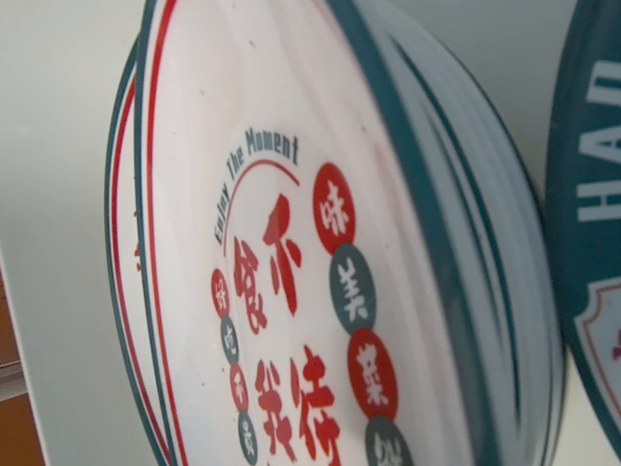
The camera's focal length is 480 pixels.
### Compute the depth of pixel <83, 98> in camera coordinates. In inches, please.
9.4 in

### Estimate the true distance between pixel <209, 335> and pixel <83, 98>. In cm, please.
12.4 cm

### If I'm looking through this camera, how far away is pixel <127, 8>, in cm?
20.6 cm

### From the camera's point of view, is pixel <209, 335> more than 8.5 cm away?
yes

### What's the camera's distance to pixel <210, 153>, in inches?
6.6 in

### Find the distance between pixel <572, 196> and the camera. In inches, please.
3.8 in

